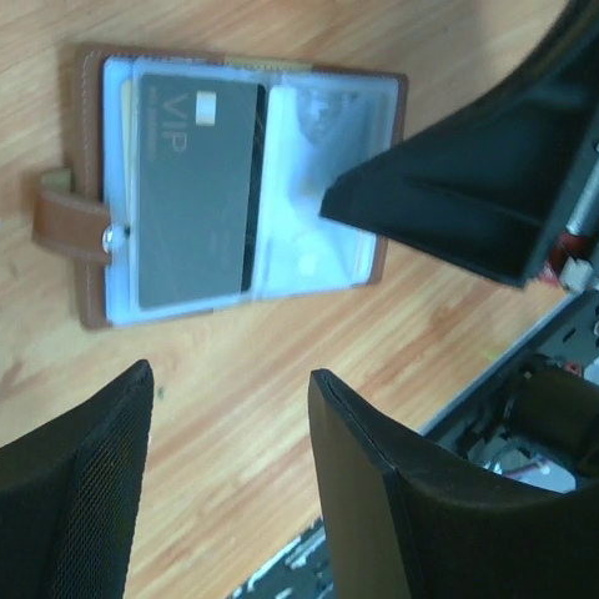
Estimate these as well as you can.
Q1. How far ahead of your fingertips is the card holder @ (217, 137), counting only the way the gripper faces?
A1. approx. 9.7 cm

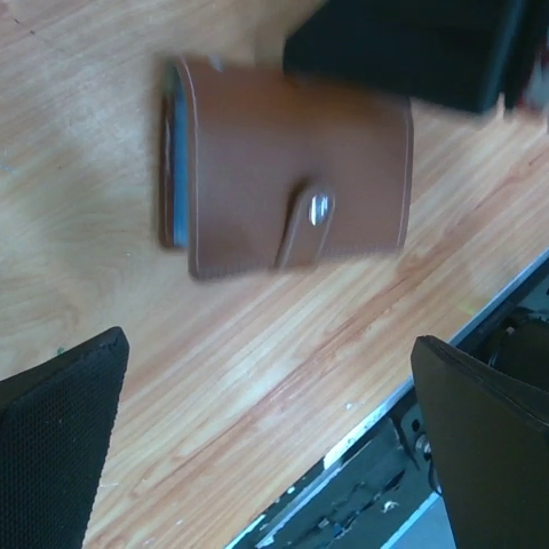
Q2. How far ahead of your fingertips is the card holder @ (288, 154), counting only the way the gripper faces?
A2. approx. 8.2 cm

